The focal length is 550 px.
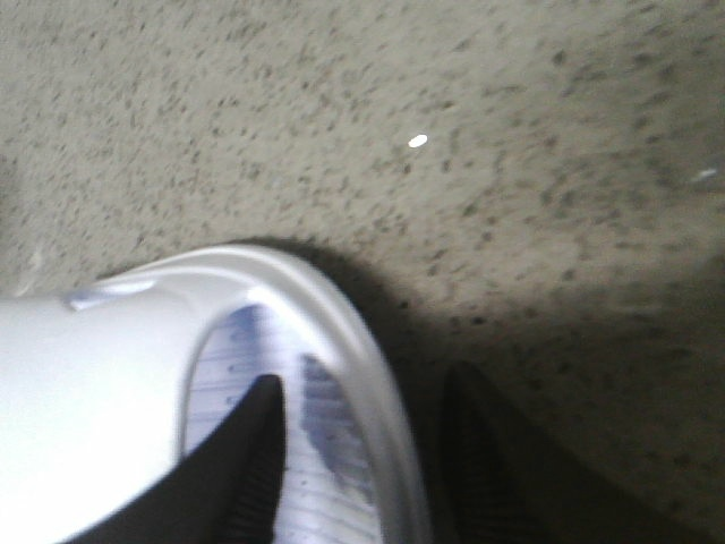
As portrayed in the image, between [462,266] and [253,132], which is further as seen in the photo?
[253,132]

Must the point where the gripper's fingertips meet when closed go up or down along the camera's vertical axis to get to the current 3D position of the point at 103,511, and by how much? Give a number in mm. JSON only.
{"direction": "down", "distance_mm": 22}

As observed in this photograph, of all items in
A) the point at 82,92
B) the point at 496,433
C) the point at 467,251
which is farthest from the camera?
the point at 82,92

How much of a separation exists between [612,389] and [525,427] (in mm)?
33

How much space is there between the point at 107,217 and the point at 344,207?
0.349ft

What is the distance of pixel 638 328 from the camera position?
0.109 meters

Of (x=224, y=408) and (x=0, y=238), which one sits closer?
(x=224, y=408)

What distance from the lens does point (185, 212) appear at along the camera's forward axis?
0.599 ft

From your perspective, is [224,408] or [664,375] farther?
[224,408]

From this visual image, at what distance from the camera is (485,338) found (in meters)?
0.125

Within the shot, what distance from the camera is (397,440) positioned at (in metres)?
0.107

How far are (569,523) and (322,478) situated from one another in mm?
73

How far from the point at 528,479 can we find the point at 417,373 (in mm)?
62

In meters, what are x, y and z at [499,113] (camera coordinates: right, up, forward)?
(0.030, 0.033, 0.127)

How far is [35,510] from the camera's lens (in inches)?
4.88

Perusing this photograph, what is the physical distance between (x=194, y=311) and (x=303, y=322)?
1.10 inches

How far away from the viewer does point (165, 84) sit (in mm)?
192

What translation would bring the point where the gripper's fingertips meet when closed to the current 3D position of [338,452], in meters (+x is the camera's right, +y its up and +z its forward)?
(-0.007, -0.010, 0.005)

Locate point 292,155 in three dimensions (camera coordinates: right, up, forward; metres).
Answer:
(-0.021, 0.030, 0.159)

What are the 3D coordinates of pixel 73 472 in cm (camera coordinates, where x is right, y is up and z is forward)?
(-6.5, -4.7, 12.3)

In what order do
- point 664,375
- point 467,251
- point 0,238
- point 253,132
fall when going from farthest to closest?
point 0,238 > point 253,132 > point 467,251 > point 664,375

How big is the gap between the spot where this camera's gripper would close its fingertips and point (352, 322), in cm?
1.9

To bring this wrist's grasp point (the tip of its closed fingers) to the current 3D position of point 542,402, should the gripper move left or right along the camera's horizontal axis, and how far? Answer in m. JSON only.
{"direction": "right", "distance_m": 0.036}

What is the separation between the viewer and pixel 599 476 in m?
0.074

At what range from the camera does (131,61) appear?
203 millimetres

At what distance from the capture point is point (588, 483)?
72 mm

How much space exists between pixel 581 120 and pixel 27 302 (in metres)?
0.150
